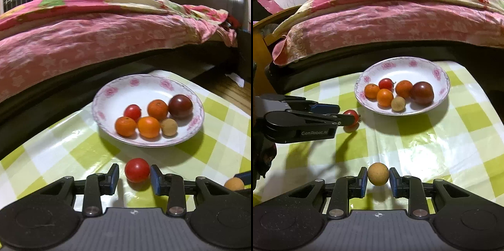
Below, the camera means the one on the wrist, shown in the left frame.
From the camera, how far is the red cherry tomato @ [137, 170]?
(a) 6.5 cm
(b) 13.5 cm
(b) 13.5 cm
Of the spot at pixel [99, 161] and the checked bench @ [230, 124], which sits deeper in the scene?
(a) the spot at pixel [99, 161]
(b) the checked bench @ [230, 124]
(b) the checked bench @ [230, 124]
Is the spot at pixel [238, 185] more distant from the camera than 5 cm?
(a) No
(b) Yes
(b) Yes
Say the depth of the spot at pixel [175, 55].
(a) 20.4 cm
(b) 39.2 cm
(b) 39.2 cm
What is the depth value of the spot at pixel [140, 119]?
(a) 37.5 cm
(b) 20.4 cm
(b) 20.4 cm
